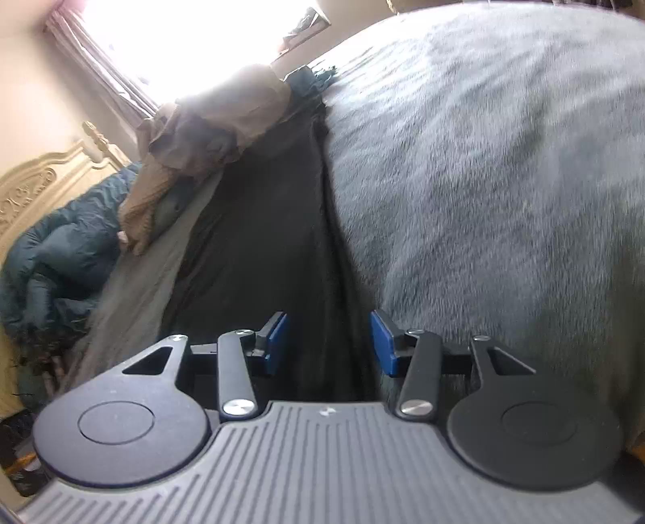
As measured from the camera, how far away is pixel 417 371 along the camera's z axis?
73mm

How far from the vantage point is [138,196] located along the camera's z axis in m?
0.631

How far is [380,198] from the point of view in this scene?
0.207m

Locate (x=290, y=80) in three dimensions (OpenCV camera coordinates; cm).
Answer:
(-8.7, -42.4, 60.9)

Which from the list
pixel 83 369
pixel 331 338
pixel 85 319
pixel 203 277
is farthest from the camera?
pixel 85 319

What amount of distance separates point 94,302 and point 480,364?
1.127 metres

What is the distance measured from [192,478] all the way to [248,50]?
2.886 metres

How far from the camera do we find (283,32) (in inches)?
79.31

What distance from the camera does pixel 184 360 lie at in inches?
3.01

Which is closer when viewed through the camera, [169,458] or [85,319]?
[169,458]

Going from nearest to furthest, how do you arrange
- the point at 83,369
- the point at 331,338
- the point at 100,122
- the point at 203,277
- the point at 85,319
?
the point at 331,338
the point at 203,277
the point at 83,369
the point at 85,319
the point at 100,122

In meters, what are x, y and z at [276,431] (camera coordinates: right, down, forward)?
(-0.010, 0.035, 0.053)

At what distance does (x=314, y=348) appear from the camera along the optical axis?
0.158 metres

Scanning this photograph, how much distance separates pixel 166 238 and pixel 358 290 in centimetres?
59.2

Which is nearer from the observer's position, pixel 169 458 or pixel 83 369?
pixel 169 458

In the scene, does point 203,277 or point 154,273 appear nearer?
point 203,277

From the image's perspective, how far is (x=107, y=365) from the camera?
0.392 meters

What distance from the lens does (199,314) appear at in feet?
0.834

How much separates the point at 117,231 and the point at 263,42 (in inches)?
83.32

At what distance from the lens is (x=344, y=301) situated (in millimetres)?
168

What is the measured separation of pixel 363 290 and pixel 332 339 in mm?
33

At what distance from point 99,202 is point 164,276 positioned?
0.915 metres

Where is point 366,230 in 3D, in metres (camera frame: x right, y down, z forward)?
(0.025, -0.020, 0.193)
